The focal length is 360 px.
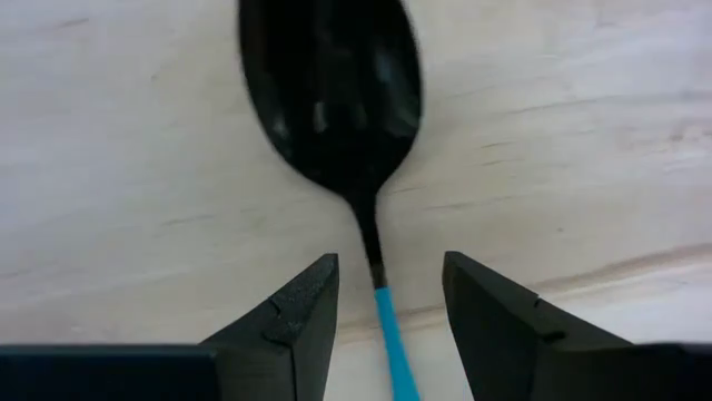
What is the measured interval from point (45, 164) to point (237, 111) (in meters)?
0.063

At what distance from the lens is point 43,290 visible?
0.406 ft

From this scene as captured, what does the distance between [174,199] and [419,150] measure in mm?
76

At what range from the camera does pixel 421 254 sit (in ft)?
0.376

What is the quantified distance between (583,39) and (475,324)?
0.253 feet

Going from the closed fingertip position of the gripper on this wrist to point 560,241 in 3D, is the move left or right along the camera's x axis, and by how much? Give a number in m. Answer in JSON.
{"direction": "right", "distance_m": 0.053}

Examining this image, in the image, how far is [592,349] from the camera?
4.7cm

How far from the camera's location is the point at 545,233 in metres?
0.111

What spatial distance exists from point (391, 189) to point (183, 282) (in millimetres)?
77

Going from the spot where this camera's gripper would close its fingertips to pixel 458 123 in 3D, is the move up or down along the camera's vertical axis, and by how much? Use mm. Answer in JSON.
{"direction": "up", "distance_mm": 42}

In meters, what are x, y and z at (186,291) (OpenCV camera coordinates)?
(-0.059, 0.030, 0.122)

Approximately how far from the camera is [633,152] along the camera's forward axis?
3.99 inches

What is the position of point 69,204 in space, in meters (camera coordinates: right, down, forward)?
(-0.091, 0.000, 0.112)

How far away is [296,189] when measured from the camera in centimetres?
10.8

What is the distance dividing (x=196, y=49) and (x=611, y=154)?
0.119 meters

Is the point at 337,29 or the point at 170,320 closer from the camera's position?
the point at 337,29

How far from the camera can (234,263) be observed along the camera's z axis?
11.8 cm

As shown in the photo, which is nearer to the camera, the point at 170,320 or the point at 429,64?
the point at 429,64

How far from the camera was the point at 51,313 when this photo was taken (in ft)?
0.417

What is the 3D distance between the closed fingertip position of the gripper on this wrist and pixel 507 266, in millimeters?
38

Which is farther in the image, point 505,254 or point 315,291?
point 505,254

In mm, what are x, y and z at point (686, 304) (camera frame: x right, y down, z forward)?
(110, 34, 119)

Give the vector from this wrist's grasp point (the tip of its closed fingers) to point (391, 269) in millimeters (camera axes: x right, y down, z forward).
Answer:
(0, 2, 7)

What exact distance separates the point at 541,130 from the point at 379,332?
83mm

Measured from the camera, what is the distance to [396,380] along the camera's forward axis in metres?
0.131
